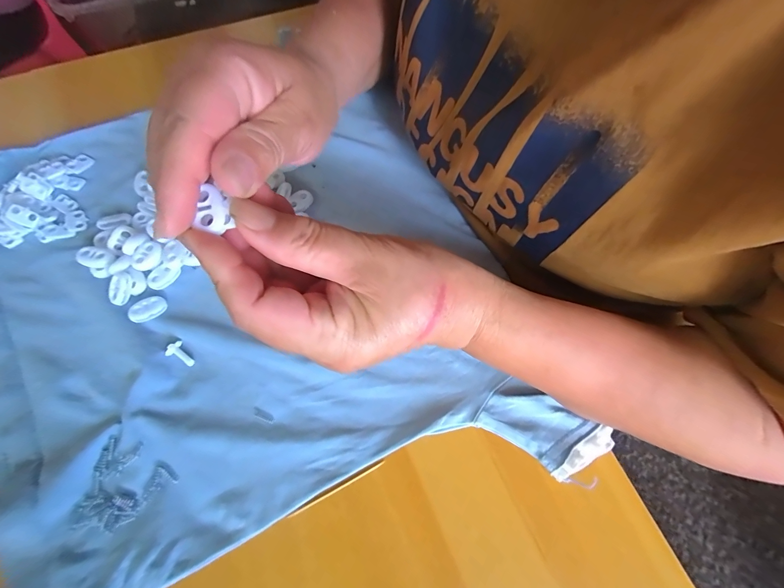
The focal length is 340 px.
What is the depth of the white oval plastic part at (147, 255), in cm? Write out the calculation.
Edges: (131, 256), (161, 255)
Real size ≈ 2.1 cm
Apparent size = √((161 − 131)² + (256 − 255)²) = 30 px
Distance from the camera = focal length × real size ÷ apparent size = 340 × 2.1 ÷ 30 = 23.8 cm
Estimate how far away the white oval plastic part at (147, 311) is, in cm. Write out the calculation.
Edges: (128, 317), (166, 301)
Real size ≈ 2.8 cm
Apparent size = √((166 − 128)² + (317 − 301)²) = 41 px
Distance from the camera = focal length × real size ÷ apparent size = 340 × 2.8 ÷ 41 = 23.2 cm
